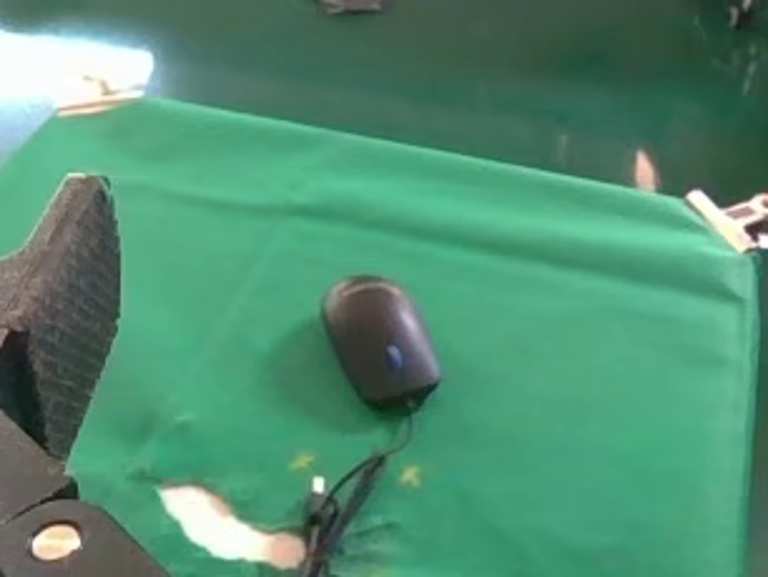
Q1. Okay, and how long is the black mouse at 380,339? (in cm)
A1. 9.1 cm

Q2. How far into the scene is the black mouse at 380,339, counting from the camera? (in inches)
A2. 26.8 in

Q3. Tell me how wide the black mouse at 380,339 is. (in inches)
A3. 2.3 in

